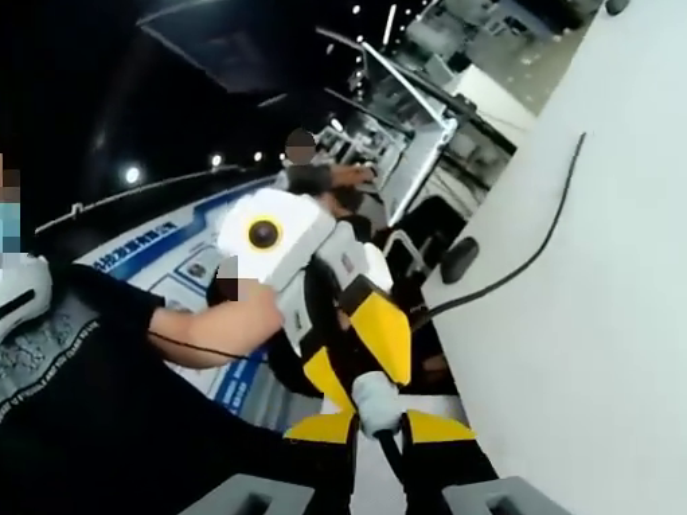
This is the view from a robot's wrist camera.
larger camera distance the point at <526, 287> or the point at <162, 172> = point at <162, 172>
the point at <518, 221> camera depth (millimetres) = 401
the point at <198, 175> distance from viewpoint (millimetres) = 2949
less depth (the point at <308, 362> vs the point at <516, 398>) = point at <308, 362>
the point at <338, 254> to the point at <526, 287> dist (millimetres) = 276
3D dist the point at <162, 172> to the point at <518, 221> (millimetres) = 3024
